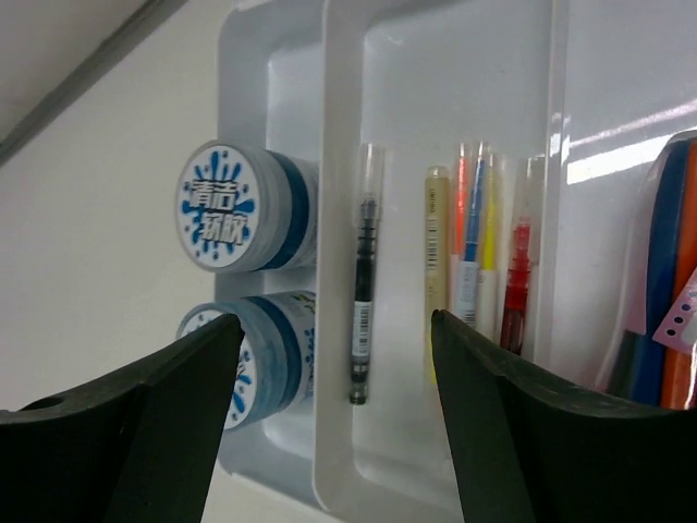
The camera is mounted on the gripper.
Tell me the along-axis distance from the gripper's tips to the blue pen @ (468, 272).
46 millimeters.
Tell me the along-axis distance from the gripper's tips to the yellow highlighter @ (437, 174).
90 millimeters.
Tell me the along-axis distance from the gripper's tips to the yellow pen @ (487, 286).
39 millimeters.
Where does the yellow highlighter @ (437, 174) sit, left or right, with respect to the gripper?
Right.
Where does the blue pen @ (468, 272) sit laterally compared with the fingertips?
61 millimeters right.
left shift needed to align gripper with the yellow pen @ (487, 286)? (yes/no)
No.
